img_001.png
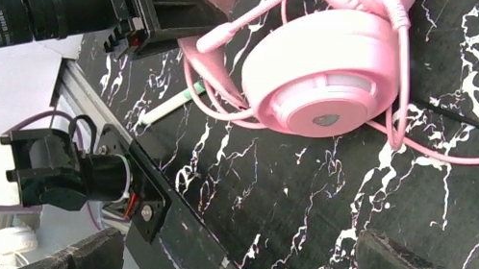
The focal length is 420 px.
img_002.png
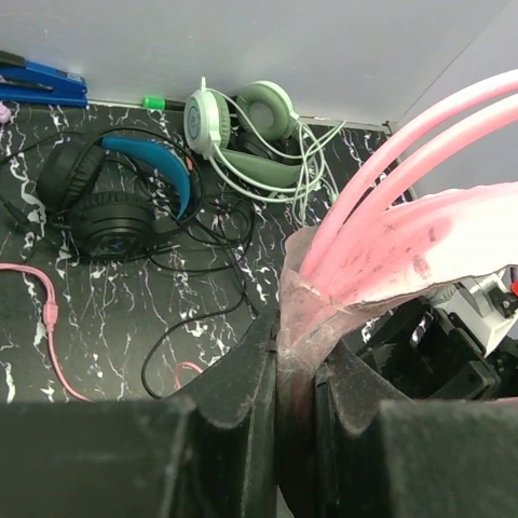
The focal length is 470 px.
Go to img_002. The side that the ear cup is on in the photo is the left.
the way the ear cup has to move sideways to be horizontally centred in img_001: left.
